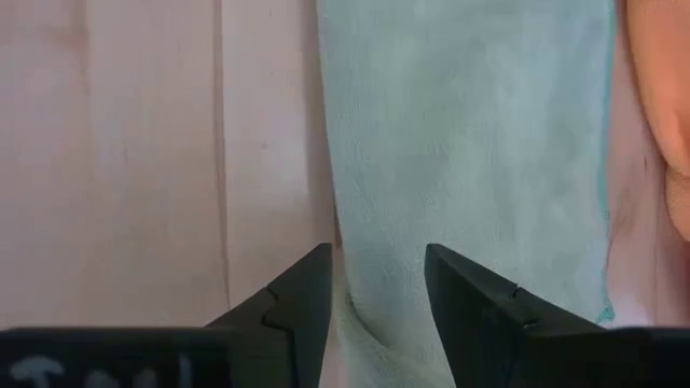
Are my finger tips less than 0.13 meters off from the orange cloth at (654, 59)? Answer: No.
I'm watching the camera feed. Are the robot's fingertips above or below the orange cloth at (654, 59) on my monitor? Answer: Below.
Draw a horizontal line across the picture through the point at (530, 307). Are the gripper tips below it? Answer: No.
